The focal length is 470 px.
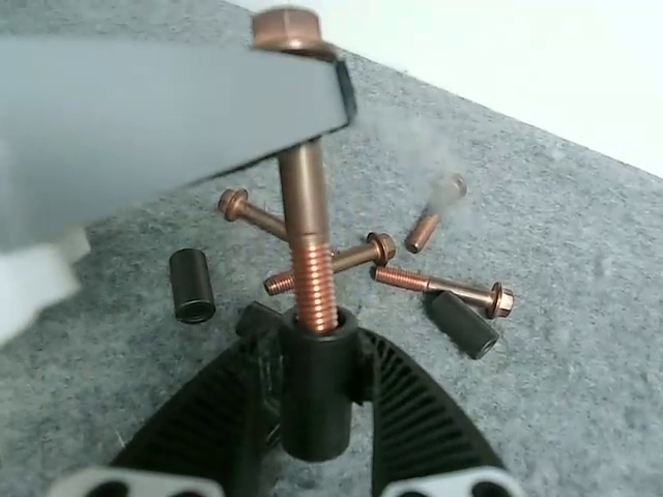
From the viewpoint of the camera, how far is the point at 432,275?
0.263 m

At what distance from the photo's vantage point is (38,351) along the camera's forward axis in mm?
192

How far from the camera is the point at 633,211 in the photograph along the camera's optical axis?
34.7 cm

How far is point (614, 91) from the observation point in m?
0.376

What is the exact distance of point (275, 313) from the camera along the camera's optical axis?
0.713 feet

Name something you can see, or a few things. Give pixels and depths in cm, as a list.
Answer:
- black cylindrical sleeve (314, 400): 11.4 cm
- copper hex-head bolt (303, 207): 10.9 cm

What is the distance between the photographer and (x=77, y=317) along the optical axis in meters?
0.206

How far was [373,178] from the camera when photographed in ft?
1.037

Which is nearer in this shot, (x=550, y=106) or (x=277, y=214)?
(x=277, y=214)

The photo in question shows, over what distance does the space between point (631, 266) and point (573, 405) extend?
12.7 cm

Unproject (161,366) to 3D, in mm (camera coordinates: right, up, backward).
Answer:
(-77, -49, -197)

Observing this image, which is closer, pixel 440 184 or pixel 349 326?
pixel 349 326

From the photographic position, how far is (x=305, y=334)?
111 millimetres

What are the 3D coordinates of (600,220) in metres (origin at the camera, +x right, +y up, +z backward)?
(0.181, 0.021, -0.332)

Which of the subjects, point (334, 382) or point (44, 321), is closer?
point (334, 382)

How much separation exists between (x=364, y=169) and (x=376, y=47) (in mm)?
189

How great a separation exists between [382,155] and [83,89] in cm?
29.4

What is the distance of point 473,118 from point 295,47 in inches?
13.31
